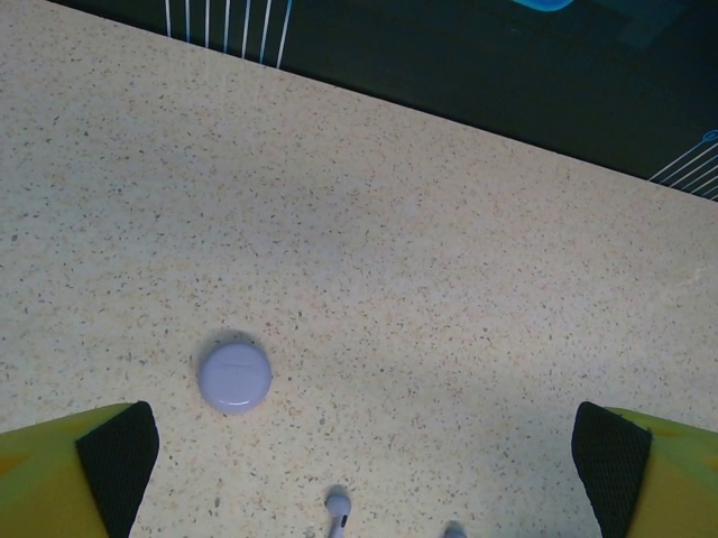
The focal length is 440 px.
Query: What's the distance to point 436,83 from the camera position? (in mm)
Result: ~475 mm
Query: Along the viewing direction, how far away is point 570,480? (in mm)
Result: ~360 mm
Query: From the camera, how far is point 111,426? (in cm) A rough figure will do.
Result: ~8 cm
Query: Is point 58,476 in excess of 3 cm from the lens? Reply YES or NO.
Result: YES
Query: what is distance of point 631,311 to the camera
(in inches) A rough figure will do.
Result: ~18 in
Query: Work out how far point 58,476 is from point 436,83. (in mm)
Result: ~488 mm
